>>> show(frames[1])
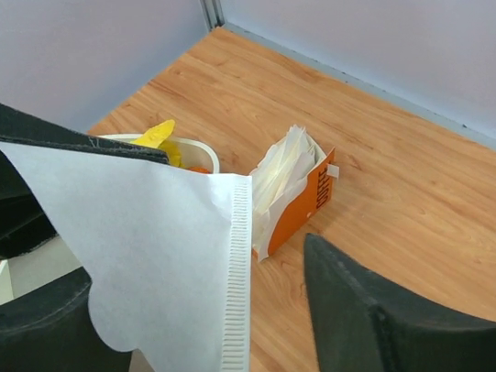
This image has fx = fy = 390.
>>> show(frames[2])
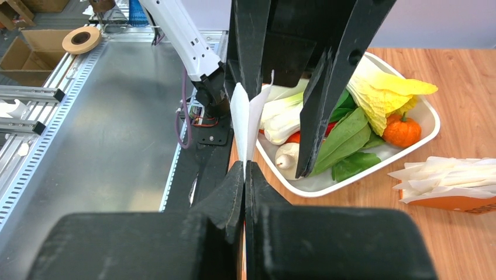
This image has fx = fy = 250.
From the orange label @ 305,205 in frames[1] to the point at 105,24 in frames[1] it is 20 in.
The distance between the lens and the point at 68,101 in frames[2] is 28 in.
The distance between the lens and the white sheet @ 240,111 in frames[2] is 6 in.
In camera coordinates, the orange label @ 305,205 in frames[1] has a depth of 21 in.
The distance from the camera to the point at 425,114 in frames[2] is 20 in.
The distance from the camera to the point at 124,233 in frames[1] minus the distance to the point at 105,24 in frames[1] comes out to -24 in.
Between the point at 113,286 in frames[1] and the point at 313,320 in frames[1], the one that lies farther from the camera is the point at 313,320 in frames[1].
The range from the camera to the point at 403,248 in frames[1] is 21 in.
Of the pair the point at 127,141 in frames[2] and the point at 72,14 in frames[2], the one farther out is the point at 72,14 in frames[2].
